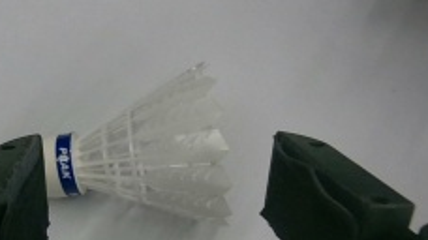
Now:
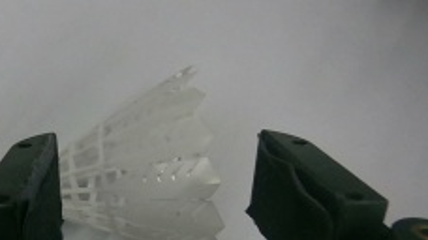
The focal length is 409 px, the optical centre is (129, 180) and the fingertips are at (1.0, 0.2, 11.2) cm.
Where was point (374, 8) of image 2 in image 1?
[363, 23]
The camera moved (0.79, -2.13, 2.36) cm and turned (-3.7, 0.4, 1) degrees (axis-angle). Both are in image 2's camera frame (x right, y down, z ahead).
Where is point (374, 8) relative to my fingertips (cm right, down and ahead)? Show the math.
Same point in image 1: (363, 23)
Lens distortion: small
Corrected for the turn = (363, 23) rotated by (3.7, -0.4, -1) degrees = (363, -12)
Disparity in y = -12 - 8 = -20 px
Pixels from centre = -12 - 180 = -192 px
Depth = (focal length * move down - pixels from centre * move ahead) / disparity = (409 * (-2.13) - (-192) * 2.36) / (-20) = (-871.17 - (-453.12)) / (-20) = -418.05 / (-20) = 20.9 cm
Right of the camera ~ 12.7 cm
Down from the camera ~ -8.9 cm
Offset = (right, down, depth) - fingertips = (12.7, -8.9, 20.9) - (1.0, 0.2, 11.2) = (11.7, -9.1, 9.7) cm
Would the fingertips close on that exact spot? no
